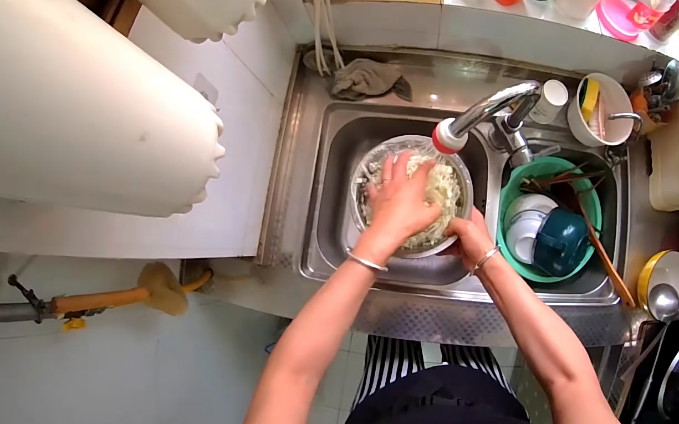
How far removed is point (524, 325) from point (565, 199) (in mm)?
430

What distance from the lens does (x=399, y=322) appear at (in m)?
0.614

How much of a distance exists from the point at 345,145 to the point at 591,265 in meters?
0.641

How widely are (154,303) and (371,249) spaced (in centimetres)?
32.6

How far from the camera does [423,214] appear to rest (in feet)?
1.458

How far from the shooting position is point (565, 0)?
40.1 cm

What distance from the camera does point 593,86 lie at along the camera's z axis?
18.85 inches

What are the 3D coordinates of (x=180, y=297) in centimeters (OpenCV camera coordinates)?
(-25.0, 13.9, 48.6)

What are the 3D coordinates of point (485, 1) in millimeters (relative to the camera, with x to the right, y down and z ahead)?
(239, -338, 441)

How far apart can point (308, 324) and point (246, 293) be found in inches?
17.33

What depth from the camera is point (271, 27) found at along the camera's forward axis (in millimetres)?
534

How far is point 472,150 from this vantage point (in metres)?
0.676

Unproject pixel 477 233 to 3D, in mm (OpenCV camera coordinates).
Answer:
(197, 34, 460)

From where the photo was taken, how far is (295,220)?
2.211ft

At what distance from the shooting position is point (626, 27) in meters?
0.370

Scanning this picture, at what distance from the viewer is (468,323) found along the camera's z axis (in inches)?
23.17
